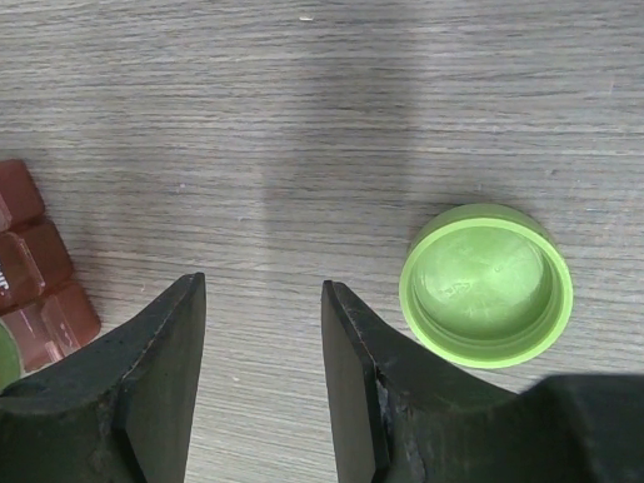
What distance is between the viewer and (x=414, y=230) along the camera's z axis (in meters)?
0.18

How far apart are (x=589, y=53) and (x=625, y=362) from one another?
9.7cm

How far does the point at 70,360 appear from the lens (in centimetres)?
8.6

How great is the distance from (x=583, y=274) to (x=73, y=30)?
19.5cm

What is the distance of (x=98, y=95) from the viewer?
19.6 centimetres

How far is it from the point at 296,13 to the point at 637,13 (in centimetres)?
9.5

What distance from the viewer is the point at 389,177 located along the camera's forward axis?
0.593ft

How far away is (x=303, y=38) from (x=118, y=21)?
2.73 inches

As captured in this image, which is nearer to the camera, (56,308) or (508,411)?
(508,411)

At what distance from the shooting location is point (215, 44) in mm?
180

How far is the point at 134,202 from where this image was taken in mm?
207

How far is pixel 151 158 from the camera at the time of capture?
0.20m

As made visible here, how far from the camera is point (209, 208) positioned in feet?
0.66

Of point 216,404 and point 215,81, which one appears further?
point 216,404

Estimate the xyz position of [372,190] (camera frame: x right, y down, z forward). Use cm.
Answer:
(1.6, -1.7, 18.3)

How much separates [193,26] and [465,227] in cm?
11.2

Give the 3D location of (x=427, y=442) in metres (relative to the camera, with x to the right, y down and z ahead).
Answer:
(0.010, 0.019, 0.052)

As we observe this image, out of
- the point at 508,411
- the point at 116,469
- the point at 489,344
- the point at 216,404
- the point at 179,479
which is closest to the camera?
the point at 508,411

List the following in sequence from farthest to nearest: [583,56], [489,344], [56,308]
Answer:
[56,308]
[489,344]
[583,56]

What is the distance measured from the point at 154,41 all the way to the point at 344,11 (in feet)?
0.22

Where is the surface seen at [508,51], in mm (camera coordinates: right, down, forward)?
(54, -55, 161)

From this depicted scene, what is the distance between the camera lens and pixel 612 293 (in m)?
0.18

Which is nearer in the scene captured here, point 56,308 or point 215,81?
point 215,81
